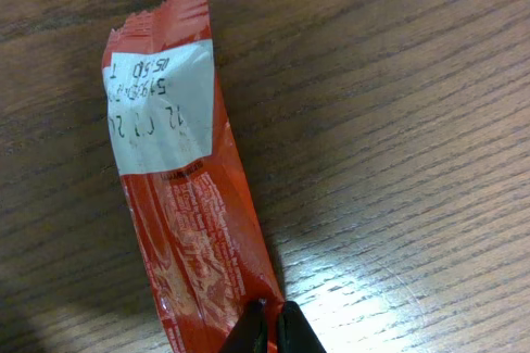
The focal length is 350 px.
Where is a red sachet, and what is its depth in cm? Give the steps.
Location: (207, 265)
Edge pixels: (132, 218), (248, 188)
Size in the image = √((248 − 132)² + (218 − 188)²) = 120 px
Physical size ≈ 2.7 cm
Depth = focal length × physical size / size in the image = 350 × 2.7 / 120 = 7.9 cm
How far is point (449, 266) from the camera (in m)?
0.101
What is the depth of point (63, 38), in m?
0.081
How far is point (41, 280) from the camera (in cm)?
9.3
